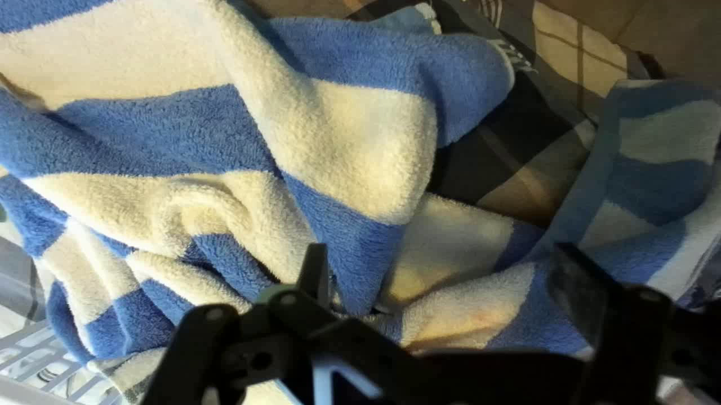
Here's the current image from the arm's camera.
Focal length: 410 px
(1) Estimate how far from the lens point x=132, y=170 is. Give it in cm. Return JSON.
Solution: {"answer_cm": 26.2}
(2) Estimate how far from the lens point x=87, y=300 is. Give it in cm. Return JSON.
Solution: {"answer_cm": 32.1}
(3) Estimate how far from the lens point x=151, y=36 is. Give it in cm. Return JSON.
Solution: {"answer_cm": 25.6}
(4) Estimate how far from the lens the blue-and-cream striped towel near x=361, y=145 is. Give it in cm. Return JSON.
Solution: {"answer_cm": 22.3}
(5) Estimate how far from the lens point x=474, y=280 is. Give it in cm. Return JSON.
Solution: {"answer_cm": 24.4}
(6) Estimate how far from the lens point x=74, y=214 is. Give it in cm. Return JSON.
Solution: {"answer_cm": 25.1}
